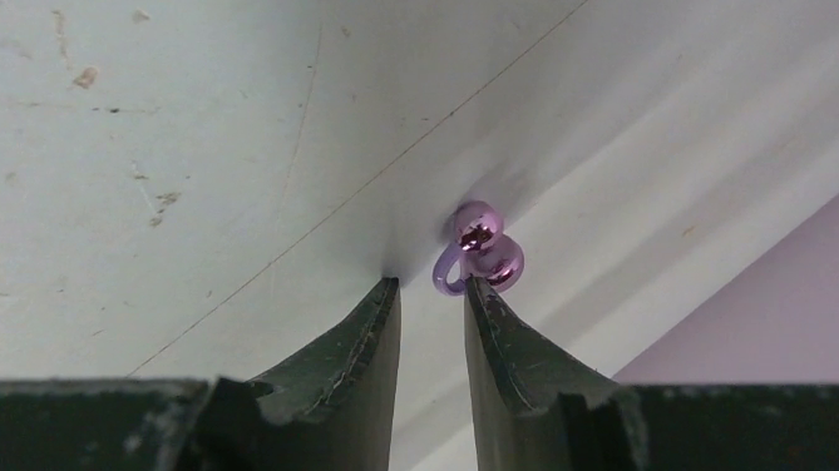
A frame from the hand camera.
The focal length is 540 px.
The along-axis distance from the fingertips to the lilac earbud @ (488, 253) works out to 0.9 cm.
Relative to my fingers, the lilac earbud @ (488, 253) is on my right.
